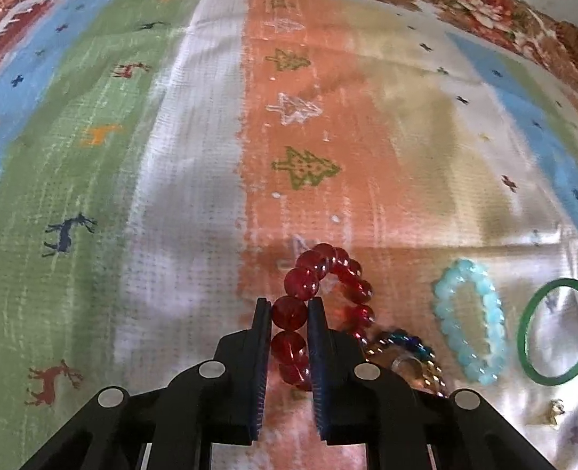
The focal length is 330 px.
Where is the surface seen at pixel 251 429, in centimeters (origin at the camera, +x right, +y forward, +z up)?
(-0.8, 6.1, -4.1)

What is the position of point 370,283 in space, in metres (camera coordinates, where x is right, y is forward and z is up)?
(0.046, 0.179, -0.027)

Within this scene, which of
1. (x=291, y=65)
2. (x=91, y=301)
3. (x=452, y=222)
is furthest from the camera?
(x=291, y=65)

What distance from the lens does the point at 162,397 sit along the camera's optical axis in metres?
0.06

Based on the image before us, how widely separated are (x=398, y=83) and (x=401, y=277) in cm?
20.9

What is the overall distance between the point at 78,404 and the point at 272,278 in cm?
11.9

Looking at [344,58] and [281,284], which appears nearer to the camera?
[281,284]

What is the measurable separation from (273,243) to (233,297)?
0.127ft

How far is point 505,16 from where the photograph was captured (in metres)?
0.54

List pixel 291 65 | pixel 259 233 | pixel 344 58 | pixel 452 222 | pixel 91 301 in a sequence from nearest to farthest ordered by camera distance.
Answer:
pixel 91 301 → pixel 259 233 → pixel 452 222 → pixel 291 65 → pixel 344 58

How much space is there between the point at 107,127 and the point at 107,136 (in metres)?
0.01

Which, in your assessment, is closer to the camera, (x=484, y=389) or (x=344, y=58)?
(x=484, y=389)

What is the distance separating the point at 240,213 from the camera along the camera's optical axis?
0.607 feet

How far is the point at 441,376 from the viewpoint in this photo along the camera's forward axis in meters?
0.16

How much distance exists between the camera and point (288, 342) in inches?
4.47

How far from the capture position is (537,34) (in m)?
0.55

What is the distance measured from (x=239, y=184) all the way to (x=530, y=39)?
34.03 inches

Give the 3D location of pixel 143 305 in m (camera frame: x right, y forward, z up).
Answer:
(-0.072, 0.148, -0.035)

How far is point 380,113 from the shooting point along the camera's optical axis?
25.8 cm

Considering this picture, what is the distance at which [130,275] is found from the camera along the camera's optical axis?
0.503 ft

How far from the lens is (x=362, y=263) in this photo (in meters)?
0.18

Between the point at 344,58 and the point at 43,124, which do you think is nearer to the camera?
the point at 43,124

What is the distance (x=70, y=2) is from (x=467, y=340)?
1.929ft
